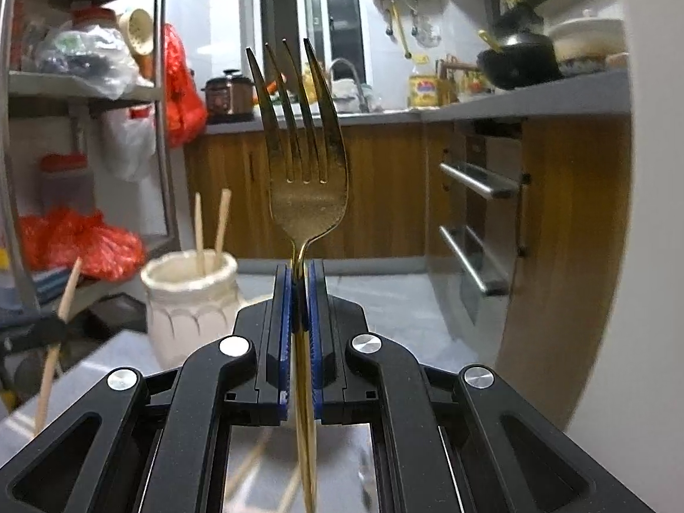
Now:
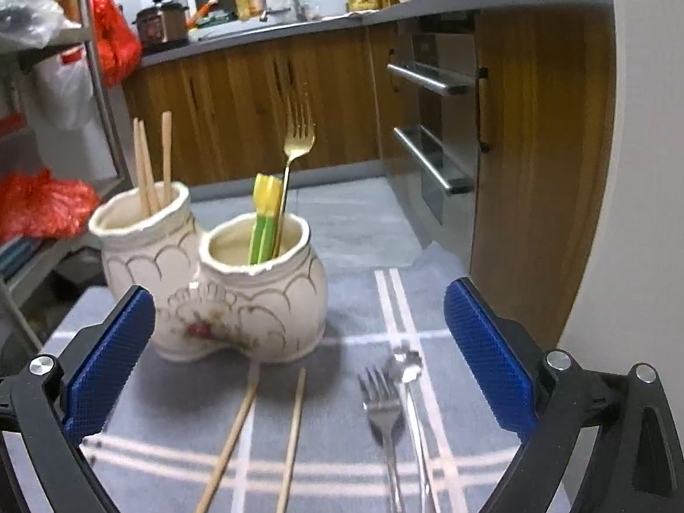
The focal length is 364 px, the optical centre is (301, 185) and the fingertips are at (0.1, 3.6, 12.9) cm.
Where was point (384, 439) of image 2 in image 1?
[372, 507]
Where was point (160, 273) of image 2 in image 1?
[199, 331]
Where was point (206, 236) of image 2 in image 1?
[245, 305]
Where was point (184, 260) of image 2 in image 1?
[223, 323]
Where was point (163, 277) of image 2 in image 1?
[201, 335]
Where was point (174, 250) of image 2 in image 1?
[215, 313]
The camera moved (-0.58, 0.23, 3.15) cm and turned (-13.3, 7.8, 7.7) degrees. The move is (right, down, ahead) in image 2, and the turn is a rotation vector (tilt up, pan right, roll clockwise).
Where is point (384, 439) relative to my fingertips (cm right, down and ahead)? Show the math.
Match in image 1: (372, 507)
Lens distortion: too large to triangulate
Depth by eye ≈ 17.6 cm
Right of the camera ≈ 5.0 cm
Down from the camera ≈ 15.3 cm
Offset = (right, down, depth) - fingertips = (5.0, 15.3, 17.6) - (0.1, 3.6, 12.9) = (4.9, 11.7, 4.7) cm
Is that point where the fingertips would close? no
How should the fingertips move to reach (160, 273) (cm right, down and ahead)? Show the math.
Match in image 1: (199, 331)
Lens distortion: too large to triangulate
Depth by eye ≈ 23.1 cm
Right of the camera ≈ -9.6 cm
Down from the camera ≈ 6.1 cm
Offset = (right, down, depth) - fingertips = (-9.6, 6.1, 23.1) - (0.1, 3.6, 12.9) = (-9.7, 2.5, 10.2) cm
Is that point where the fingertips would close? no
